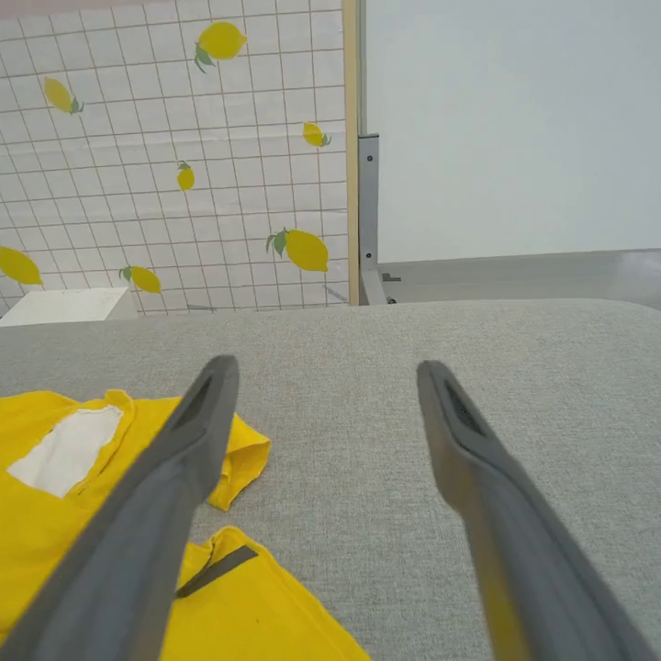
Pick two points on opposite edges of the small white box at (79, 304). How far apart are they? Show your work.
Physical size ~ 23.7 cm
Edge pixels: (10, 309), (131, 301)
Size in pixels = sqrt((131 - 10)**2 + (309 - 301)**2) = 121 px
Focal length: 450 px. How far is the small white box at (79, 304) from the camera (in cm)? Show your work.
Depth = focal length * physical size / size in pixels = 450 * 23.7 / 121 = 88.1 cm
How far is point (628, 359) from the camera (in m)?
0.338
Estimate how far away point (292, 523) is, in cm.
22.4
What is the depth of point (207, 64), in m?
0.690
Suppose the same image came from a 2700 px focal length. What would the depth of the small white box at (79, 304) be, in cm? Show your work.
Depth = focal length * physical size / size in pixels = 2700 * 23.7 / 121 = 528.8 cm
